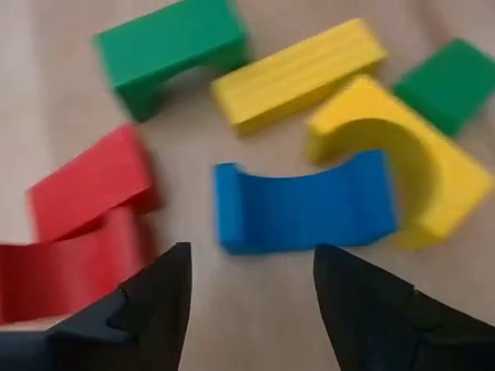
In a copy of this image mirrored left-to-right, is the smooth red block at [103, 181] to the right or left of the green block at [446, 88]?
right

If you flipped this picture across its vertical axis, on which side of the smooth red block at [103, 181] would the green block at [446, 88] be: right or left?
left

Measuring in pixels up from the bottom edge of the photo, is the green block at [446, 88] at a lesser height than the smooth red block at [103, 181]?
no

